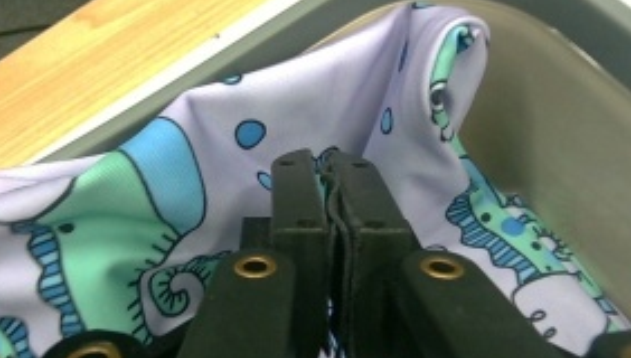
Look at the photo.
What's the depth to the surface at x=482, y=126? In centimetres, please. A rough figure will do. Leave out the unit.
15
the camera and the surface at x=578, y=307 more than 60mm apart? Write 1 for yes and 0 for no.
1
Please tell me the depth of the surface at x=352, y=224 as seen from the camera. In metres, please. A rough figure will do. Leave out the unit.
0.08
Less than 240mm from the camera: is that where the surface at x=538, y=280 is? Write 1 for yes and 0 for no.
1
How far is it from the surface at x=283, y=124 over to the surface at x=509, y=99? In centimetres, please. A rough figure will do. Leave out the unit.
6
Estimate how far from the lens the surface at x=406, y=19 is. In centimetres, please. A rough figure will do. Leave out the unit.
12
